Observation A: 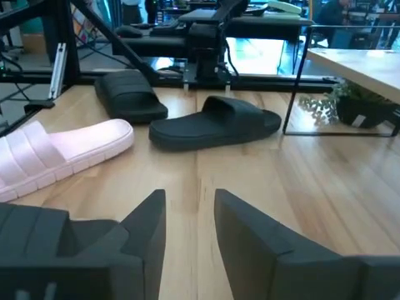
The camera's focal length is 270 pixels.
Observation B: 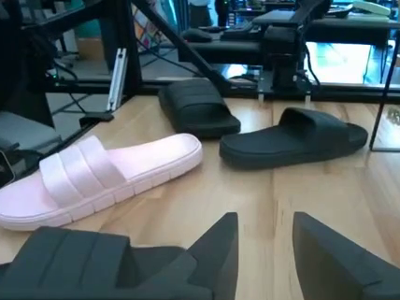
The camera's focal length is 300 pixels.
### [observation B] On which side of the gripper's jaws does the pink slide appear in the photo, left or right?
left

